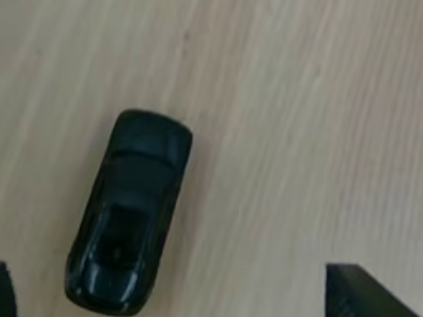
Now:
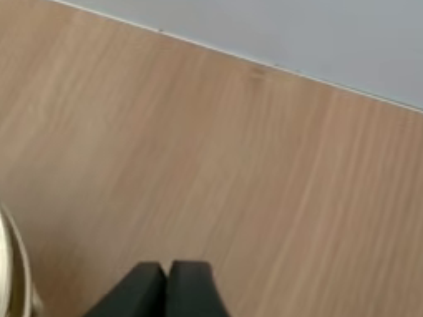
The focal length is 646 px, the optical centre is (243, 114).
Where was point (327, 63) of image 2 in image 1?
out of view
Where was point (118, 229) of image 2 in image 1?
out of view
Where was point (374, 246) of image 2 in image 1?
out of view
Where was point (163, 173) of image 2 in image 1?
out of view
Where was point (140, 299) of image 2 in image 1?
on the gripper
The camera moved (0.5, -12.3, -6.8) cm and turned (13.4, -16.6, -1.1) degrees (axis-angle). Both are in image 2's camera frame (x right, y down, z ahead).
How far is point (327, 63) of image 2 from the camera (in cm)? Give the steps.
Match in image 1: out of view, so can't triangulate
Estimated depth ≈ 38.8 cm
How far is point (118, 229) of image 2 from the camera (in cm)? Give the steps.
Match in image 1: out of view, so can't triangulate
Estimated depth ≈ 36.3 cm
